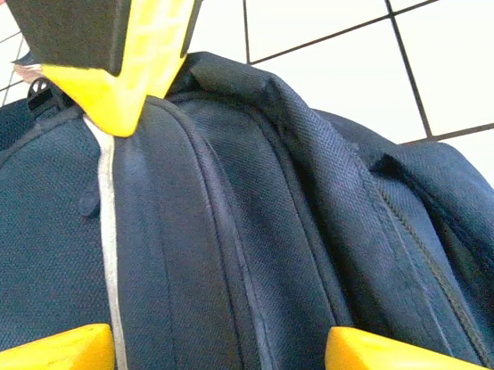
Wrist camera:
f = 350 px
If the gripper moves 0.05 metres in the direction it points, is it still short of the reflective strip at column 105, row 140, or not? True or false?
True
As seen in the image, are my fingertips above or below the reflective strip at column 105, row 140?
In the image, the fingertips are below the reflective strip at column 105, row 140.
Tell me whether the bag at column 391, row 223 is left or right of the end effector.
Looks like right.
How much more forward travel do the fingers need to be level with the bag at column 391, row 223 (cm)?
2 centimetres more.
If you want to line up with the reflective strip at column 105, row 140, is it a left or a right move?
The reflective strip at column 105, row 140? left.
